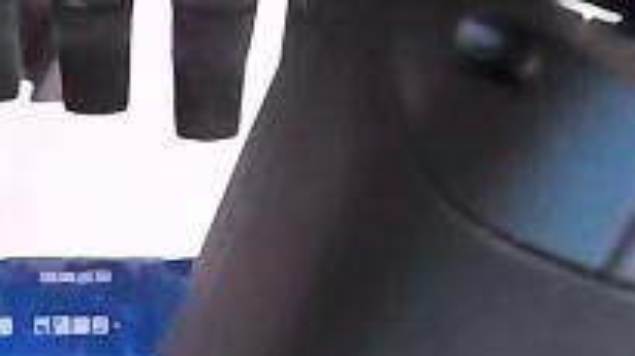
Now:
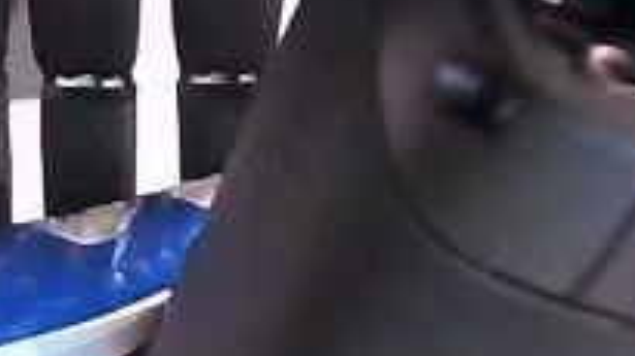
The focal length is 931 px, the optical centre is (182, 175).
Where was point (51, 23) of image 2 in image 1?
on the gripper
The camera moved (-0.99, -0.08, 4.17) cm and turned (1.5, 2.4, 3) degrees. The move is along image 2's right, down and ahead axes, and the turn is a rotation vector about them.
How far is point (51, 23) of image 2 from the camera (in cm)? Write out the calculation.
Same point in image 1: it moves with the camera, so can't triangulate
Depth ≈ 5.8 cm
